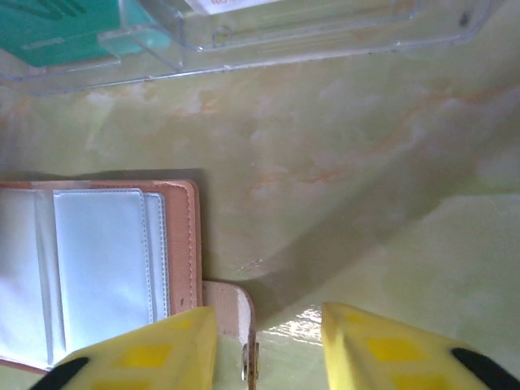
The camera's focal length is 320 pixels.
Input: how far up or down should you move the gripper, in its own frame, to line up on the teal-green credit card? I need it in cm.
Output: 7.9 up
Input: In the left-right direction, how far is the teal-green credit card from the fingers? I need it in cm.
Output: 9.0 to the left
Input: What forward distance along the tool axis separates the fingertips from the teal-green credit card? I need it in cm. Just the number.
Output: 7.4
